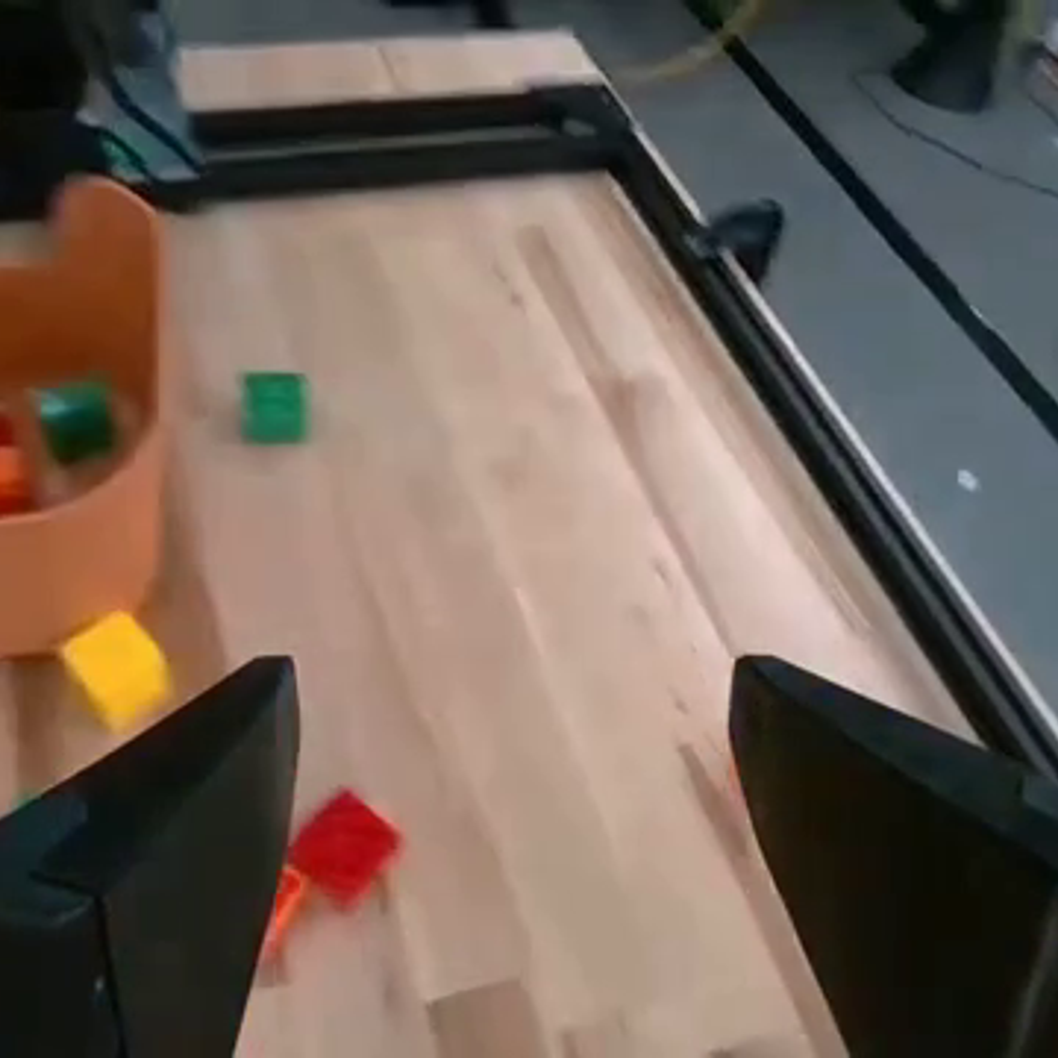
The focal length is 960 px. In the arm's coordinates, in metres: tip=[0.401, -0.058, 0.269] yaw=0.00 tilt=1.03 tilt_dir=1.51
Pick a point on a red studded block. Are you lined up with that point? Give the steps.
Red studded block: at (348, 841)
Going straight down, the gripper lands: below the picture
Offset right in the picture ≈ -0.017 m
Offset up in the picture ≈ 0.074 m
Picture right, in the arm's axes = (cos(yaw), sin(yaw)) = (cos(0.00), sin(0.00)) = (1.000, 0.000)
Picture up, in the arm's axes = (-sin(yaw), cos(yaw)) = (0.000, 1.000)
Move = offset right × picture right + offset up × picture up = -0.017 × (1.000, 0.000) + 0.074 × (0.000, 1.000) = (-0.017, 0.074) m
Target = tip + move = (0.401, -0.058) + (-0.017, 0.074) = (0.384, 0.016) m
Distance to move = √((-0.017)² + 0.074²) = 0.076 m
Lined up (within 0.02 m)? 0.076 ≥ 0.02, so no
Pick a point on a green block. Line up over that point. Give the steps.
Green block: at (271, 386)
Going straight down, the gripper lands: below the picture
Offset right in the picture ≈ -0.068 m
Offset up in the picture ≈ 0.297 m
Picture right, in the arm's axes = (cos(yaw), sin(yaw)) = (cos(0.00), sin(0.00)) = (1.000, 0.000)
Picture up, in the arm's axes = (-sin(yaw), cos(yaw)) = (0.000, 1.000)
Move = offset right × picture right + offset up × picture up = -0.068 × (1.000, 0.000) + 0.297 × (0.000, 1.000) = (-0.068, 0.297) m
Target = tip + move = (0.401, -0.058) + (-0.068, 0.297) = (0.333, 0.239) m
Distance to move = √((-0.068)² + 0.297²) = 0.305 m
Already lined up (within 0.02 m)? 0.305 ≥ 0.02, so no
